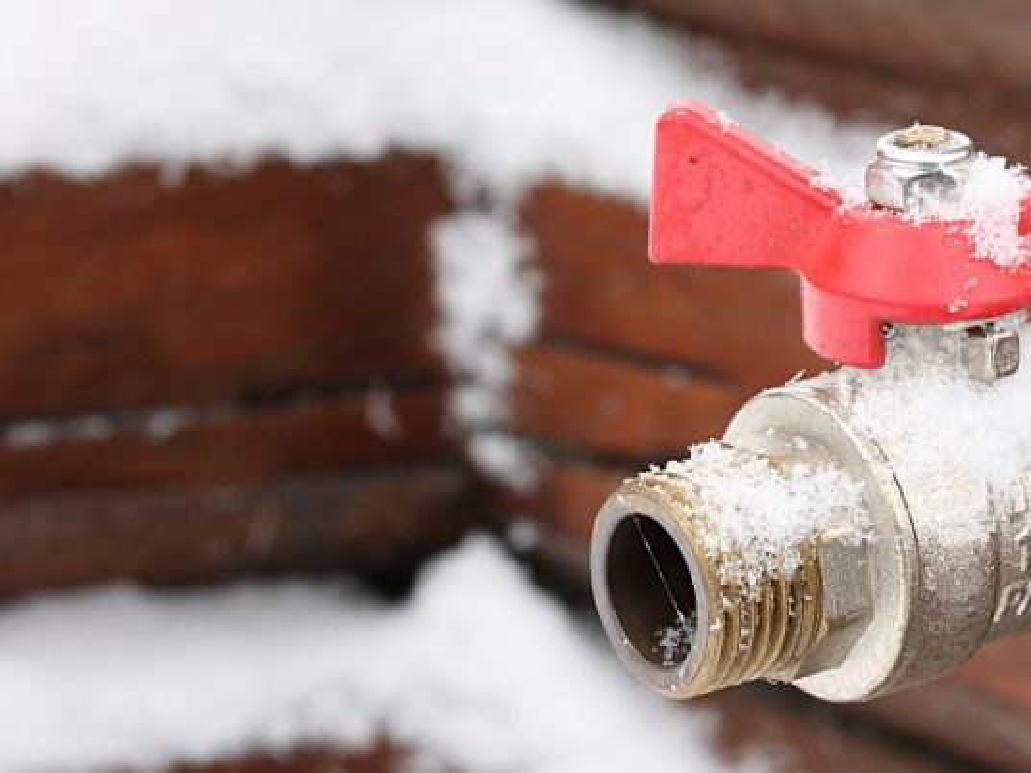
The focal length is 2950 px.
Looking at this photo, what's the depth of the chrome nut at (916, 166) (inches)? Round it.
10
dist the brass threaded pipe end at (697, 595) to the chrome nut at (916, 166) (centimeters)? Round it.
4
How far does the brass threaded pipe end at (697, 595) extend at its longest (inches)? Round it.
1
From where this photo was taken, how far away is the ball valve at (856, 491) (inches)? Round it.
10
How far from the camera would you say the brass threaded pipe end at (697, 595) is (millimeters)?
255
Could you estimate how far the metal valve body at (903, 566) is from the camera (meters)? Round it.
0.26
